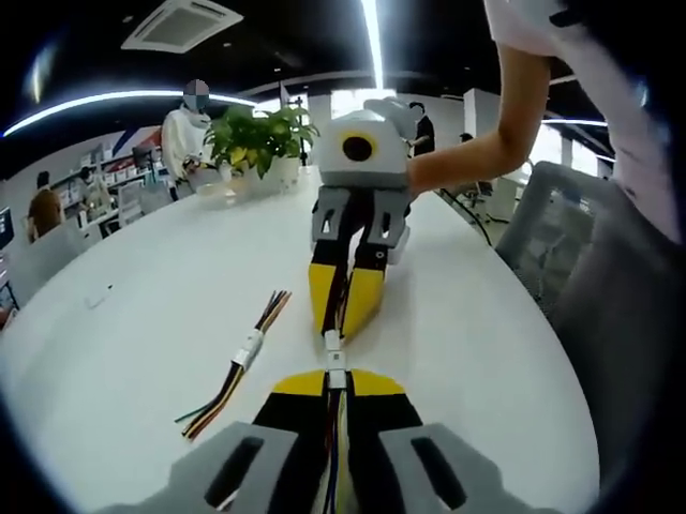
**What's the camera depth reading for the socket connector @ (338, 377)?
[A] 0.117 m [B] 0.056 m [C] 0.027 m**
A

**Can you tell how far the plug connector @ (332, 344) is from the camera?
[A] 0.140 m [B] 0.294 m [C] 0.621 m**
A

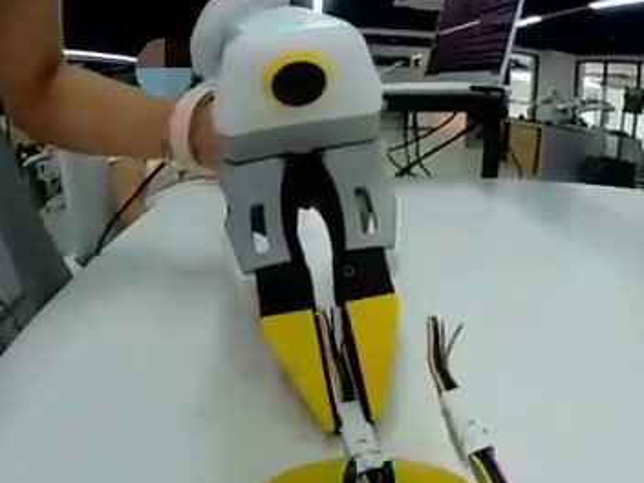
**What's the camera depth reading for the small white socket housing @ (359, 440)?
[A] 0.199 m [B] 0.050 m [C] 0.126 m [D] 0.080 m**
C

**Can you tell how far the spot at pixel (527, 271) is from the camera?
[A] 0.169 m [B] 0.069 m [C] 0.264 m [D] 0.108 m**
C

